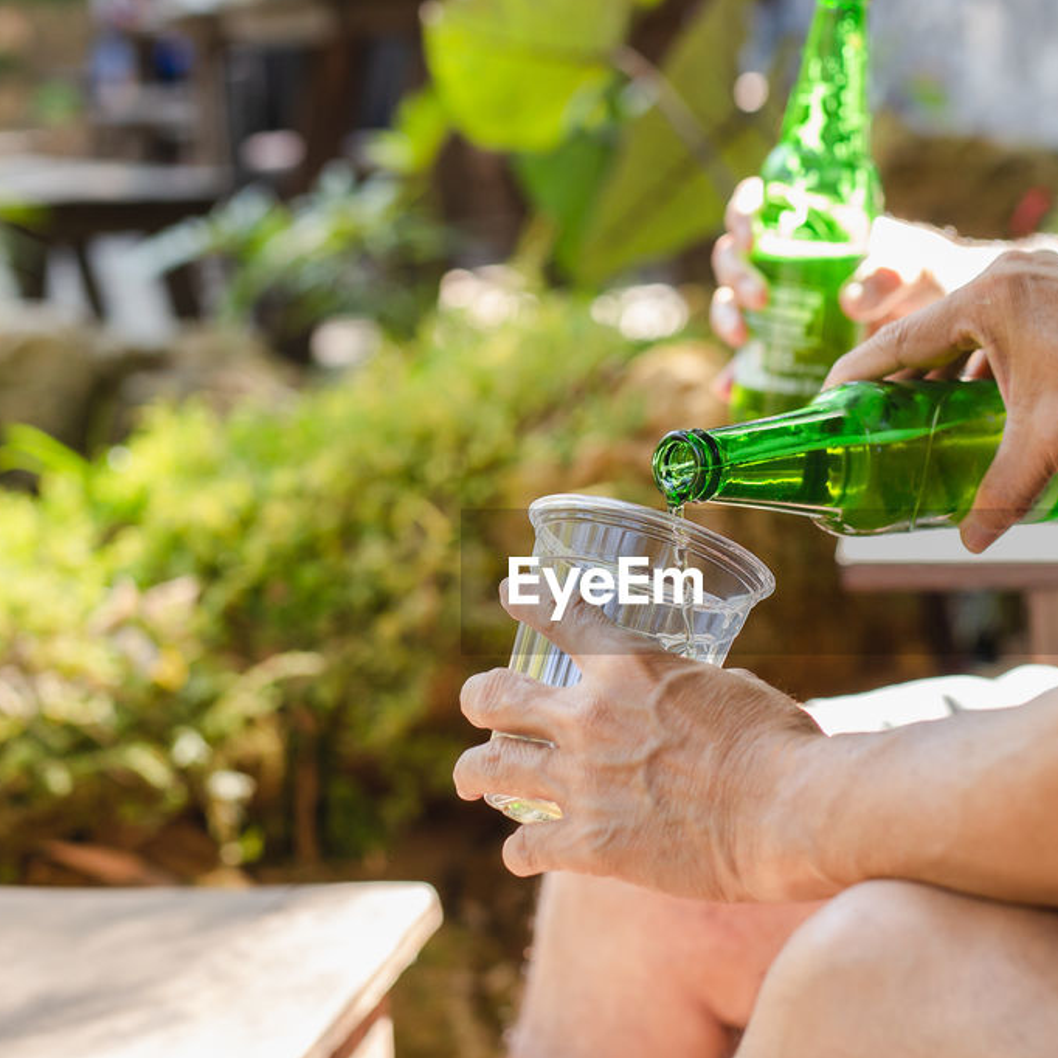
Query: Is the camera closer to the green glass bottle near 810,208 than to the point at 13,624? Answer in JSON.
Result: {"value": true}
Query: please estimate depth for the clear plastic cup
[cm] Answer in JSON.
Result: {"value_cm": 89.1}
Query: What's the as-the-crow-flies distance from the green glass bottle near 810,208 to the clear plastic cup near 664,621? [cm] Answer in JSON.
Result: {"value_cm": 31.6}
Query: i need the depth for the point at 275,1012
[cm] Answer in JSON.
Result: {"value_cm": 98.5}
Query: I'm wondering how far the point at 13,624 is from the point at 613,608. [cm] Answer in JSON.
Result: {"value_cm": 86.1}
